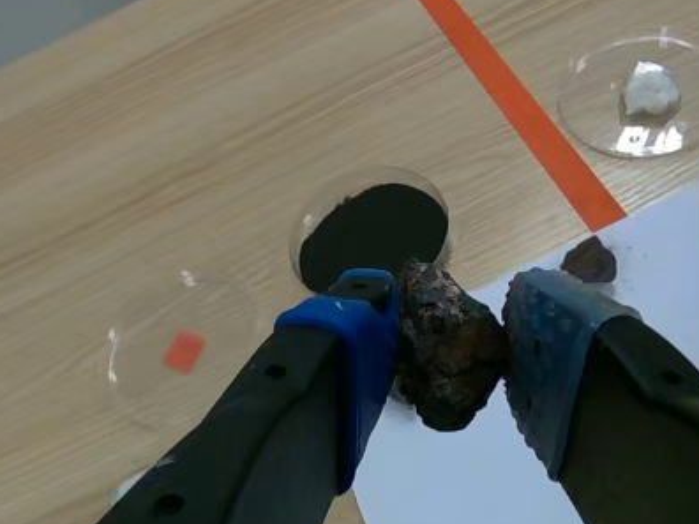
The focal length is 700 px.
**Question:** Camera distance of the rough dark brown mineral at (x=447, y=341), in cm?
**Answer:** 13.9cm

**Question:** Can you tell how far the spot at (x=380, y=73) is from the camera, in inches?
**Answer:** 17.9in

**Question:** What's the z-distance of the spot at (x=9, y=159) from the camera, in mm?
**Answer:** 515mm

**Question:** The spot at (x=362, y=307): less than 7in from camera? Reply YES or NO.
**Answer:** YES

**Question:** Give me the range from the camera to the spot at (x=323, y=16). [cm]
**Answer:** 50.3cm

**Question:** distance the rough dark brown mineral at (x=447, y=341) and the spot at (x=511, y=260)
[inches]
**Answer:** 8.6in

